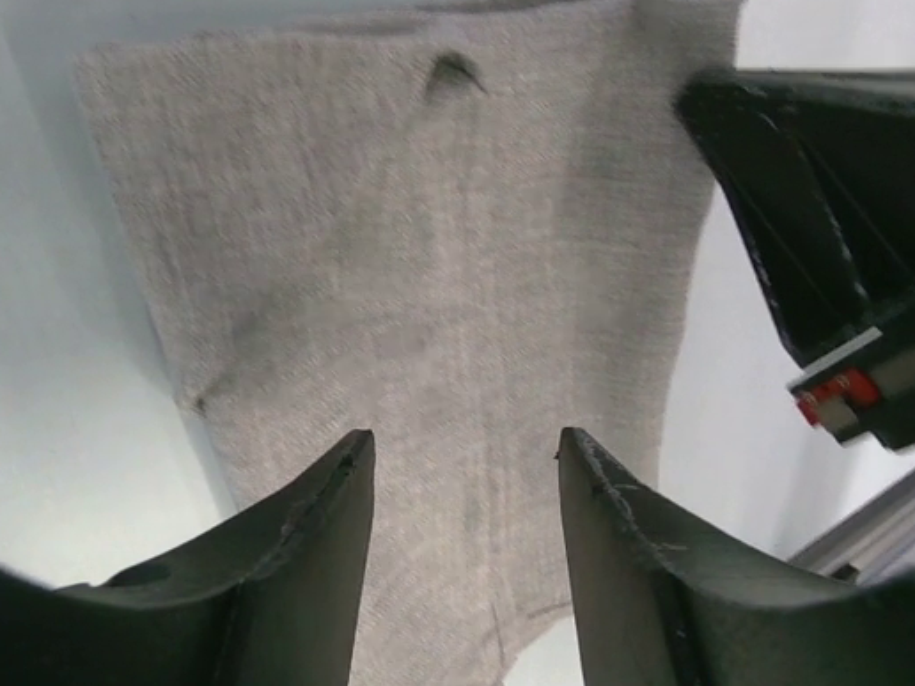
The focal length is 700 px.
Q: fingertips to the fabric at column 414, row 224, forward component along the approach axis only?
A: 56 mm or so.
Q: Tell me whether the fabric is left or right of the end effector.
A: Left, judging by the image.
